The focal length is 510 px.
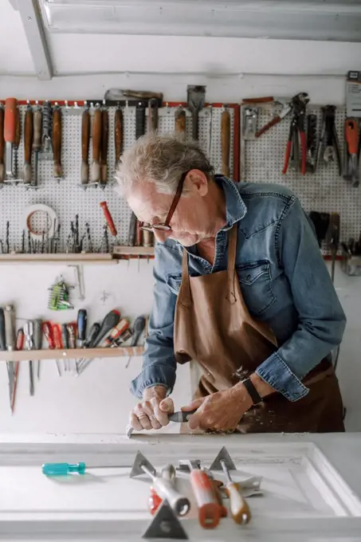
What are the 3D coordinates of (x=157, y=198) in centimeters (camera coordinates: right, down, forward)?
(-6, -20, 140)

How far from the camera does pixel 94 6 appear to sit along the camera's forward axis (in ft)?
6.50

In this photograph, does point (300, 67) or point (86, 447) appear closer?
point (86, 447)

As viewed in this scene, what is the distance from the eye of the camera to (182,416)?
1341 millimetres

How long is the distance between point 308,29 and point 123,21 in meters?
0.76

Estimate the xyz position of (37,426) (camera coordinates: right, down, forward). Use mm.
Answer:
(-787, 855, 2795)

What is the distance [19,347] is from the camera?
2.69 metres

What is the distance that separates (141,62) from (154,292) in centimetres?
154

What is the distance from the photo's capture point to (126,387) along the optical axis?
2.81 meters

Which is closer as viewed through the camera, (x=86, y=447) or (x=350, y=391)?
(x=86, y=447)

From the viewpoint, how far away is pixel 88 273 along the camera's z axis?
2773 mm

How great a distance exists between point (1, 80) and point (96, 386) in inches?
68.3

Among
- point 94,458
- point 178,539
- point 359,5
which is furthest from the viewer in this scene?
point 359,5

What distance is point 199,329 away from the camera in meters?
1.62

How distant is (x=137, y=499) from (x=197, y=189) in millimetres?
830

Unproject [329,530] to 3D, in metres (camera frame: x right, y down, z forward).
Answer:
(0.25, 0.44, 0.85)

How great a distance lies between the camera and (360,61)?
2.75 metres

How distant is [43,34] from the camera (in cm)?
245

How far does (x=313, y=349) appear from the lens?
1.42 m

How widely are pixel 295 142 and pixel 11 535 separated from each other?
2.32m

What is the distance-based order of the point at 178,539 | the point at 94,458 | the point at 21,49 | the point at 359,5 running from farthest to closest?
the point at 21,49 → the point at 359,5 → the point at 94,458 → the point at 178,539

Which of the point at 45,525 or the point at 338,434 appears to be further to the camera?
the point at 338,434

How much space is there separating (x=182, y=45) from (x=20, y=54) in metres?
0.85
